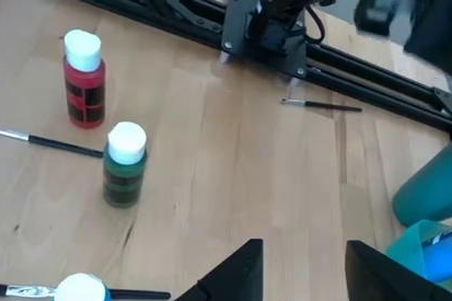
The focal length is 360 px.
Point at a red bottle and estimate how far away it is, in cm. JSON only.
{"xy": [83, 64], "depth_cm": 29.5}
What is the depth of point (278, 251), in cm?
38.9
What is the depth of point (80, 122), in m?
0.353
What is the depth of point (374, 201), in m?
0.482
